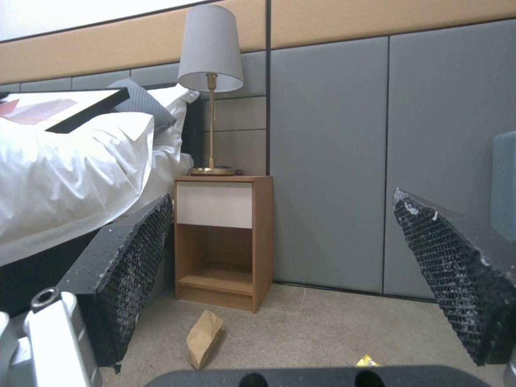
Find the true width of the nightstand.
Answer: 45.4cm
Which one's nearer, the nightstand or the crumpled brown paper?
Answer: the crumpled brown paper
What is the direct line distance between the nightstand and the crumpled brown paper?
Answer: 62.4cm
